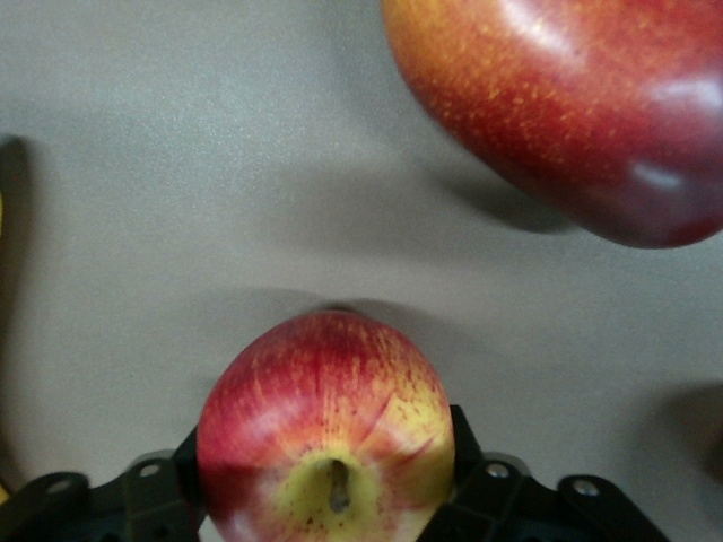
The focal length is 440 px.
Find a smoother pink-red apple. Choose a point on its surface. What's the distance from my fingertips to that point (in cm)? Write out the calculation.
Where the fingertips would meet: pixel (337, 441), depth ≈ 16.4 cm
Smoother pink-red apple: pixel (328, 440), depth ≈ 10.6 cm
Ahead = object depth − fingertip depth = 10.6 − 16.4 = -5.8 cm
Right of the fingertips ≈ 0.1 cm
Down from the fingertips ≈ -2.2 cm
Total distance = √(ahead² + right² + down²) = √((-5.8)² + 0.1² + (-2.2)²) = 6.2 cm
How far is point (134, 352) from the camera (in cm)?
16.9
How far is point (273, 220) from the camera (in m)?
0.16
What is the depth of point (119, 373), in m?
0.17
